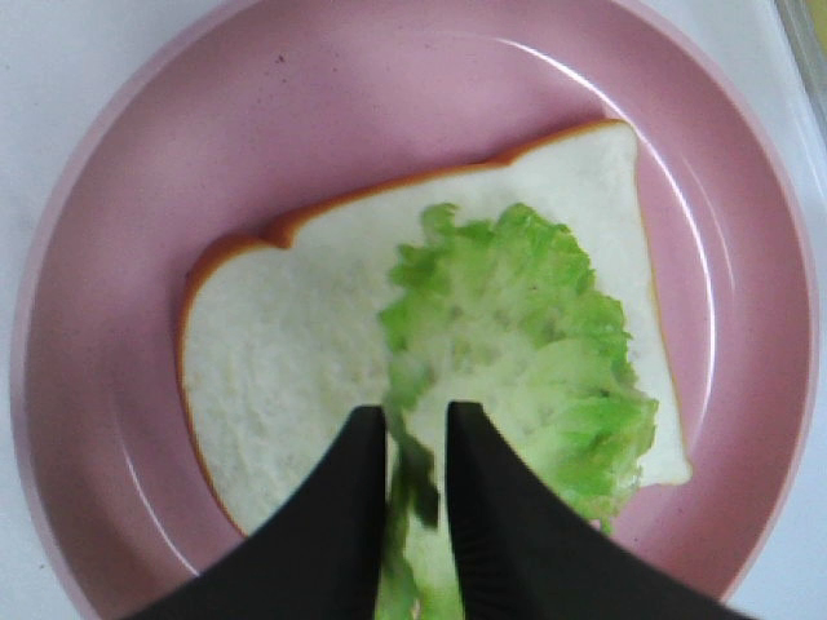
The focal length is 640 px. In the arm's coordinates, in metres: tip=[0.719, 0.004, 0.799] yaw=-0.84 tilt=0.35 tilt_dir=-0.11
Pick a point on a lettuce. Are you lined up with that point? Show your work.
Lettuce: at (517, 336)
Going straight down, the gripper lands at: (368, 391)
Error right in the picture ≈ 0.038 m
Error up in the picture ≈ 0.012 m
Picture right, in the arm's axes = (cos(yaw), sin(yaw)) = (cos(-0.84), sin(-0.84)) = (0.667, -0.745)
Picture up, in the arm's axes = (-sin(yaw), cos(yaw)) = (0.745, 0.667)
Move = error right × picture right + error up × picture up = 0.038 × (0.667, -0.745) + 0.012 × (0.745, 0.667) = (0.034, -0.020) m
New position = tip + move = (0.719, 0.004) + (0.034, -0.020) = (0.753, -0.016) m
Length of the move = √(0.034² + (-0.020)²) = 0.039 m
Lined up (within 0.02 m)? 0.039 ≥ 0.02, so no
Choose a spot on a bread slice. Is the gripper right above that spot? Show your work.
Bread slice: at (284, 349)
Going straight down, the gripper lands at: (368, 391)
Error right in the picture ≈ -0.019 m
Error up in the picture ≈ 0.010 m
Picture right, in the arm's axes = (cos(yaw), sin(yaw)) = (cos(-0.84), sin(-0.84)) = (0.667, -0.745)
Picture up, in the arm's axes = (-sin(yaw), cos(yaw)) = (0.745, 0.667)
Move = error right × picture right + error up × picture up = -0.019 × (0.667, -0.745) + 0.010 × (0.745, 0.667) = (-0.005, 0.021) m
New position = tip + move = (0.719, 0.004) + (-0.005, 0.021) = (0.714, 0.025) m
Length of the move = √((-0.005)² + 0.021²) = 0.022 m
Lined up (within 0.02 m)? 0.022 ≥ 0.02, so no
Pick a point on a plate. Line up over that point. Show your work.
Plate: at (116, 258)
Going straight down, the gripper lands at: (368, 391)
Error right in the picture ≈ -0.057 m
Error up in the picture ≈ 0.031 m
Picture right, in the arm's axes = (cos(yaw), sin(yaw)) = (cos(-0.84), sin(-0.84)) = (0.667, -0.745)
Picture up, in the arm's axes = (-sin(yaw), cos(yaw)) = (0.745, 0.667)
Move = error right × picture right + error up × picture up = -0.057 × (0.667, -0.745) + 0.031 × (0.745, 0.667) = (-0.015, 0.063) m
New position = tip + move = (0.719, 0.004) + (-0.015, 0.063) = (0.704, 0.067) m
Length of the move = √((-0.015)² + 0.063²) = 0.065 m
Lined up to begin with (within 0.02 m)? 0.065 ≥ 0.02, so no
